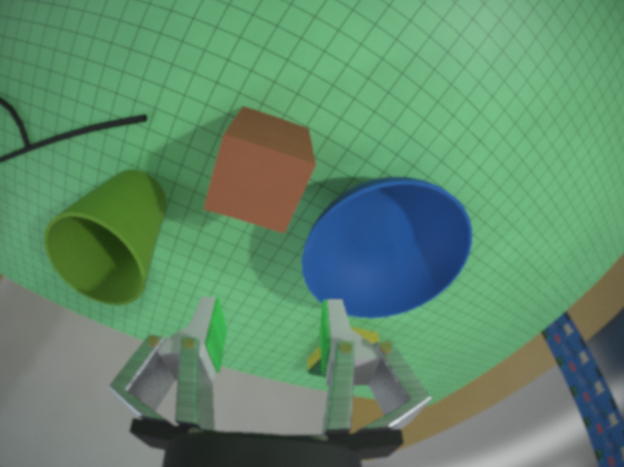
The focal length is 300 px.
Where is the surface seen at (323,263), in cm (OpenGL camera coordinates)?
(1.0, -2.6, -26.6)

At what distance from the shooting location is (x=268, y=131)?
173mm

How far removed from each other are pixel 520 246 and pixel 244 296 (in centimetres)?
32.3

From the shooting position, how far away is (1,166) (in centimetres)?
19.1

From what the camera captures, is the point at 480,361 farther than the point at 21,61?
Yes

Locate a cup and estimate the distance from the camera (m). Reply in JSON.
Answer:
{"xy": [100, 250], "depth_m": 0.212}

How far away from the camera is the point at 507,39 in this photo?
17.0 cm

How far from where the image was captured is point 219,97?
19.5 centimetres

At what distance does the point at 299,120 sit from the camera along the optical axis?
0.211 meters

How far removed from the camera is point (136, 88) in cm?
18.2

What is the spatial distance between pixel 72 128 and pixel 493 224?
0.405m

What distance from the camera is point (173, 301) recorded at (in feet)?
1.034

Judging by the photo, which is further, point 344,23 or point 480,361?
point 480,361

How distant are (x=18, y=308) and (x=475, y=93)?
3.230ft

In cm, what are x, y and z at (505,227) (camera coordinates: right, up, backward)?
(20.8, 0.9, -28.0)

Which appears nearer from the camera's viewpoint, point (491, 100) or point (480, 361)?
point (491, 100)

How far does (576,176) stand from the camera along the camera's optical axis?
242 mm

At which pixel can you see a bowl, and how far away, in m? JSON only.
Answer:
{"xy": [387, 246], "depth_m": 0.280}

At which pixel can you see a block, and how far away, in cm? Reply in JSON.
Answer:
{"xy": [261, 170], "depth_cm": 15.8}

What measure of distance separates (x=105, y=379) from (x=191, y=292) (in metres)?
0.518
